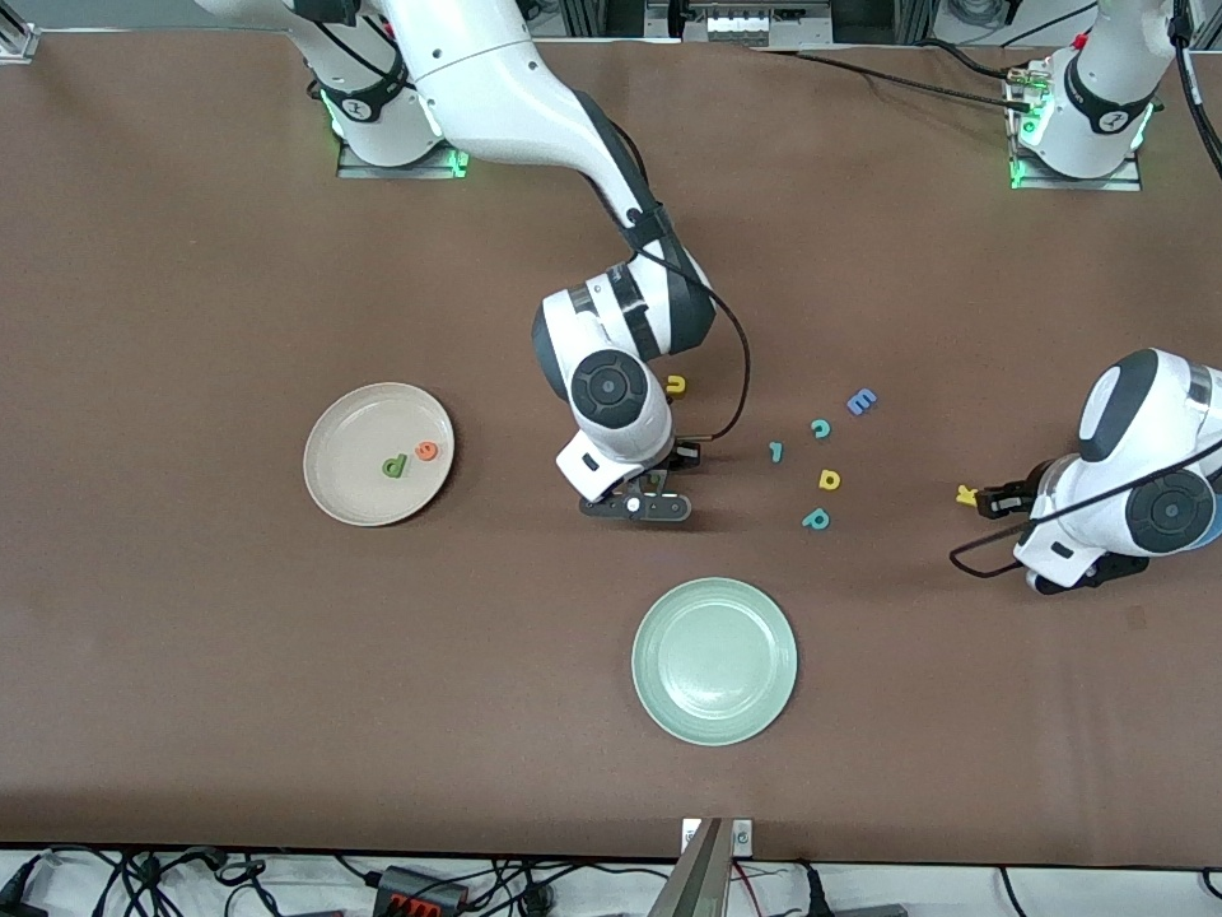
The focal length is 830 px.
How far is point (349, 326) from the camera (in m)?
1.184
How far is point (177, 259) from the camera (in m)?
1.217
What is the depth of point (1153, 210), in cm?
123.9
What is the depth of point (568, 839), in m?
0.966
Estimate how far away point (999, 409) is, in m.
1.140
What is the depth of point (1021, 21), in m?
2.240
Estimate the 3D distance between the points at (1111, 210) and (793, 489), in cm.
64.9
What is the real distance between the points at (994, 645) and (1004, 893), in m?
0.279
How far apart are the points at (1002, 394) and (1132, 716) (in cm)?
44.0
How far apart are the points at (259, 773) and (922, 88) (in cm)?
133.4
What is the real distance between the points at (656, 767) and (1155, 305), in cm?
93.3
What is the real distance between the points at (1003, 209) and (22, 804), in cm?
149.0
